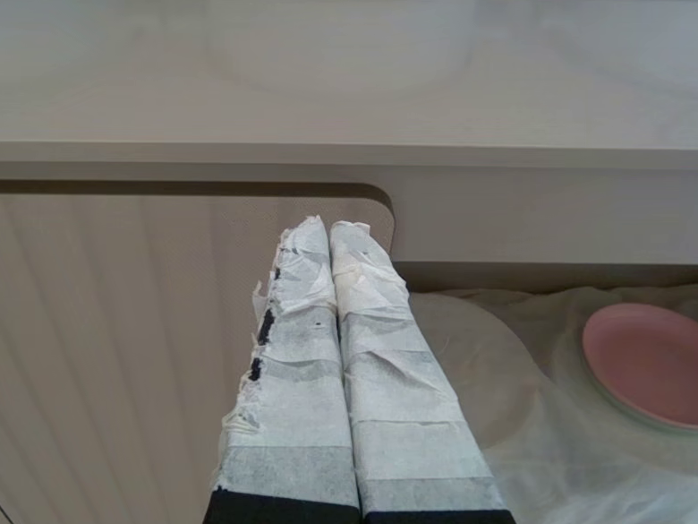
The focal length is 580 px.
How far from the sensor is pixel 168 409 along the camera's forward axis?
527 millimetres

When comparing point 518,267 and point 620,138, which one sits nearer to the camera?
point 620,138

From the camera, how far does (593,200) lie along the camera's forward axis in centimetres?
41.6

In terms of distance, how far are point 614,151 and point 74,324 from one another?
40.4 centimetres

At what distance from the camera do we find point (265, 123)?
0.375 meters

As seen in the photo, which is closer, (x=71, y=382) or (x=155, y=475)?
(x=71, y=382)

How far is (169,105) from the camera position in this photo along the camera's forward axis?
0.385 meters

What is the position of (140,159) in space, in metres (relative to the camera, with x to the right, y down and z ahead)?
(-0.131, -0.064, 0.355)

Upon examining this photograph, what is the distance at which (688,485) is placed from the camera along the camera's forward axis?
0.706 m

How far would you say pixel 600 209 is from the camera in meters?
0.422

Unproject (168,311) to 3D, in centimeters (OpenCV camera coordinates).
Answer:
(-14.0, 3.8, 43.9)

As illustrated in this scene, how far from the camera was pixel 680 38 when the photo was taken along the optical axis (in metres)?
0.524

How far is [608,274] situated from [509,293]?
152 millimetres

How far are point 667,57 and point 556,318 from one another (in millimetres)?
461

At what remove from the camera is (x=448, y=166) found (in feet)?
1.268

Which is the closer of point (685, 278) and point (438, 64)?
point (438, 64)

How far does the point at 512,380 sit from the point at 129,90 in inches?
23.40
